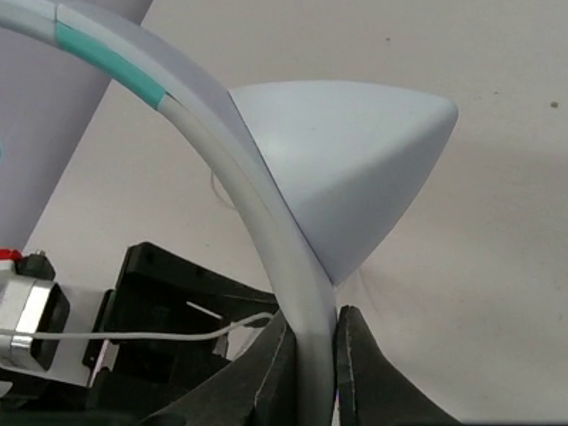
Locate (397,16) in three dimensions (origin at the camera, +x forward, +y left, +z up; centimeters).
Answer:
(60.3, -12.3, 21.0)

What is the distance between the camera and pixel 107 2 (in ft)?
3.105

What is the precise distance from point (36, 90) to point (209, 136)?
2.908ft

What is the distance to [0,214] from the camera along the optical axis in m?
0.911

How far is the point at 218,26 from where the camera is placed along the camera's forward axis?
812mm

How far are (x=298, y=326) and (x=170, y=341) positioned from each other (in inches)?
10.09

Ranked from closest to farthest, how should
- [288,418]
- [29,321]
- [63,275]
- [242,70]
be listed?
[288,418], [29,321], [242,70], [63,275]

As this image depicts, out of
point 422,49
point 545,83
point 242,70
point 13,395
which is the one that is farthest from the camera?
point 242,70

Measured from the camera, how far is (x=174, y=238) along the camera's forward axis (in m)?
0.691

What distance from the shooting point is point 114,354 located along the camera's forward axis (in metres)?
0.338

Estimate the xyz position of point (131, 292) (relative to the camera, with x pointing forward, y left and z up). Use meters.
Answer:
(0.353, 0.093, -0.050)

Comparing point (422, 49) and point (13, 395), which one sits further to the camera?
point (422, 49)

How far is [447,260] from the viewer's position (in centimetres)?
45.6

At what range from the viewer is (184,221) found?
69.2cm

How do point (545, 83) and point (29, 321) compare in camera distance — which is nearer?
point (29, 321)

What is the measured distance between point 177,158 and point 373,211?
649 millimetres

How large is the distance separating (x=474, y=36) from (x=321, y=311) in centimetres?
48.5

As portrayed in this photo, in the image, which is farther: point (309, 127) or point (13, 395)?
point (13, 395)

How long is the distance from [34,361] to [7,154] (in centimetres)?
67.8

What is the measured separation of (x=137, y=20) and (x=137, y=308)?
0.753 metres

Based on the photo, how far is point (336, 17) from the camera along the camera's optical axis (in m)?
0.663

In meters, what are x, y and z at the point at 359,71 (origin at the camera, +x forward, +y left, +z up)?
(0.607, -0.082, 0.151)

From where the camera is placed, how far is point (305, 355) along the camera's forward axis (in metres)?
0.120
